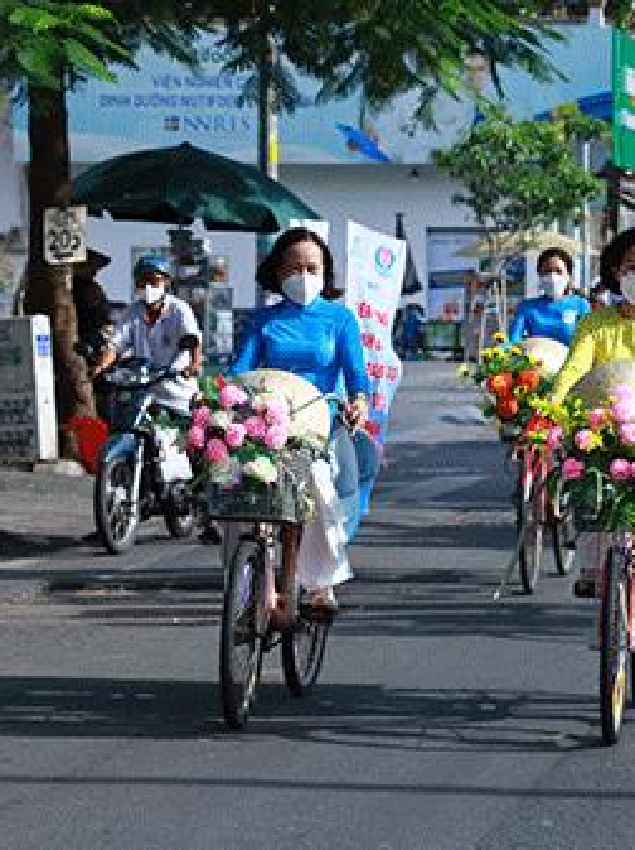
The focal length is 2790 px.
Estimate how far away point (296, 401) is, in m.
10.211
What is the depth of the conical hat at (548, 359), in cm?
1603.1
